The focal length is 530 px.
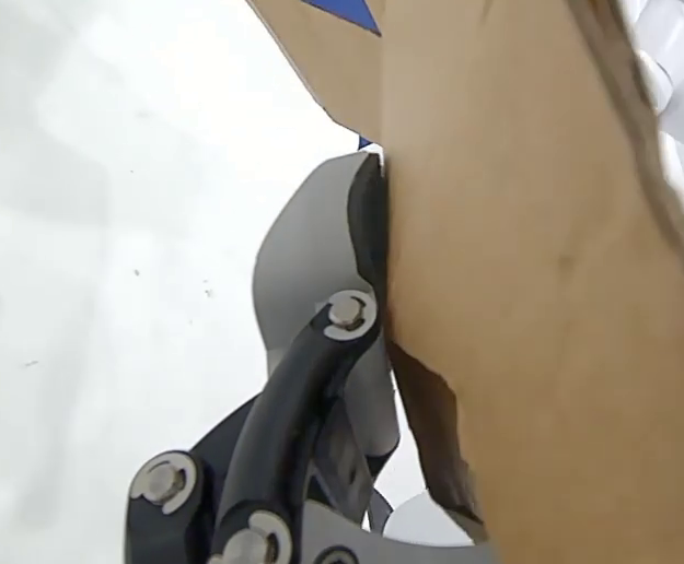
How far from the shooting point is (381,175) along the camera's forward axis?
11.7 cm

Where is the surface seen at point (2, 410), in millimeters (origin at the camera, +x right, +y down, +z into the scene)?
(-155, 58, 276)

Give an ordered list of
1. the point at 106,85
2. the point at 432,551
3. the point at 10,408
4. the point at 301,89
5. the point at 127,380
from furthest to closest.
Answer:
the point at 301,89
the point at 106,85
the point at 127,380
the point at 10,408
the point at 432,551

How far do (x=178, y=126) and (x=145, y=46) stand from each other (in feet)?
0.22

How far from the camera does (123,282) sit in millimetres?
347

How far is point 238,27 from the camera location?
51.5 cm

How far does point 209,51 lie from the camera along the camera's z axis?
47.0 cm

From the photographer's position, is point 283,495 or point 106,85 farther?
point 106,85

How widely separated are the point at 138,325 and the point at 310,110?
0.33 m

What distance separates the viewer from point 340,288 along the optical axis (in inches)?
3.89

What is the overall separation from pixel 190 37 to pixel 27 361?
0.976 ft

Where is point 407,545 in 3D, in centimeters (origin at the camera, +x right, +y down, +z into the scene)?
(0.8, 3.1, 6.6)

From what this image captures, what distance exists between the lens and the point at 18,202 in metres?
0.31

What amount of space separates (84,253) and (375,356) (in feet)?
0.94

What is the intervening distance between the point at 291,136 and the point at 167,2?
16.2cm

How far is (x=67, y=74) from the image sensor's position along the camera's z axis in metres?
0.35

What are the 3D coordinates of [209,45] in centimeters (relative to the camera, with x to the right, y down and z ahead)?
(-12.0, -21.2, 47.3)

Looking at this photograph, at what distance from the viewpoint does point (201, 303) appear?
0.39 m

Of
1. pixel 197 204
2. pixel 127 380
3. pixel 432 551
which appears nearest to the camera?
pixel 432 551

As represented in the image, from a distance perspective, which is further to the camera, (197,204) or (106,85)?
(197,204)

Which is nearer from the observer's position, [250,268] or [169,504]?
[169,504]

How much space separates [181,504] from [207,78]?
443 millimetres

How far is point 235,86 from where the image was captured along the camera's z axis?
1.600 feet
